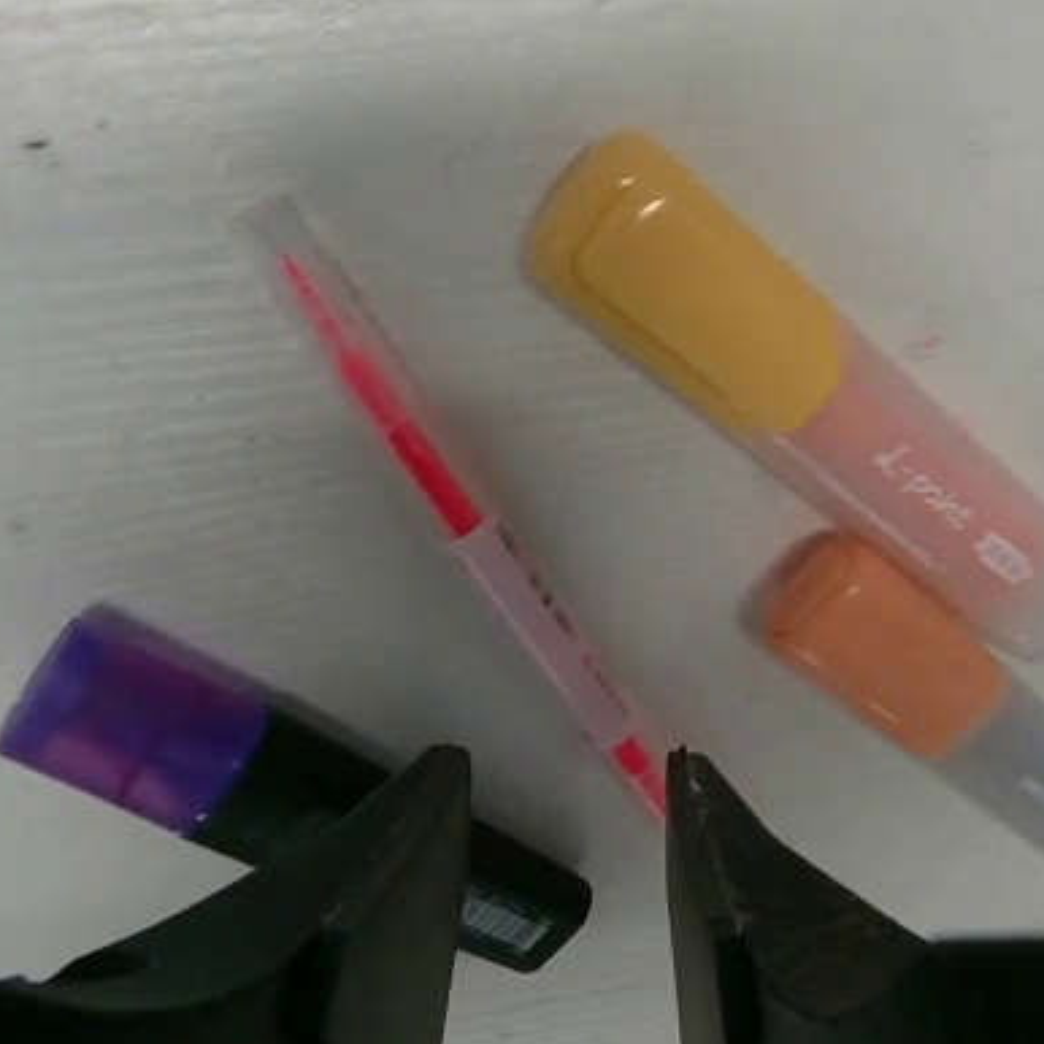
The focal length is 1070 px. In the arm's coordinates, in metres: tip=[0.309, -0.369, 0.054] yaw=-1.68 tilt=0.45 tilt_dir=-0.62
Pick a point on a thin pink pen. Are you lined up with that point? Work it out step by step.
Thin pink pen: pixel (447, 509)
Spot straight below the gripper: (521, 651)
Error right in the picture: about -0.011 m
Error up in the picture: about 0.027 m
Picture right, in the arm's axes = (cos(yaw), sin(yaw)) = (cos(-1.68), sin(-1.68)) = (-0.109, -0.994)
Picture up, in the arm's axes = (-sin(yaw), cos(yaw)) = (0.994, -0.109)
Move = error right * picture right + error up * picture up = -0.011 * (-0.109, -0.994) + 0.027 * (0.994, -0.109) = (0.028, 0.008) m
Goal = tip + move = (0.309, -0.369) + (0.028, 0.008) = (0.337, -0.361) m
Length of the move = sqrt(0.028^2 + 0.008^2) = 0.029 m
Lined up (within 0.02 m)? 0.029 >= 0.02, so no
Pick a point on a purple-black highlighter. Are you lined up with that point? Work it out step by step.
Purple-black highlighter: pixel (163, 739)
Spot straight below the gripper: (521, 651)
Error right in the picture: about -0.057 m
Error up in the picture: about -0.002 m
Picture right, in the arm's axes = (cos(yaw), sin(yaw)) = (cos(-1.68), sin(-1.68)) = (-0.109, -0.994)
Picture up, in the arm's axes = (-sin(yaw), cos(yaw)) = (0.994, -0.109)
Move = error right * picture right + error up * picture up = -0.057 * (-0.109, -0.994) + (-0.002) * (0.994, -0.109) = (0.004, 0.057) m
Goal = tip + move = (0.309, -0.369) + (0.004, 0.057) = (0.313, -0.312) m
Length of the move = sqrt(0.004^2 + 0.057^2) = 0.057 m
Lined up (within 0.02 m)? 0.057 >= 0.02, so no
